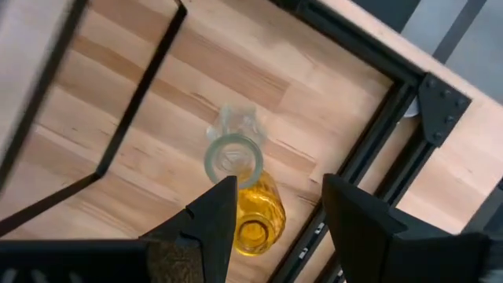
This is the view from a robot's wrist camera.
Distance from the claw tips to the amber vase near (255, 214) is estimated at 11 cm.
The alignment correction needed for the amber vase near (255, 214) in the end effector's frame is 1 cm left and 8 cm down.
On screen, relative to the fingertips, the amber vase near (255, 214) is lower.
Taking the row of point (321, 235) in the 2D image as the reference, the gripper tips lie above it.
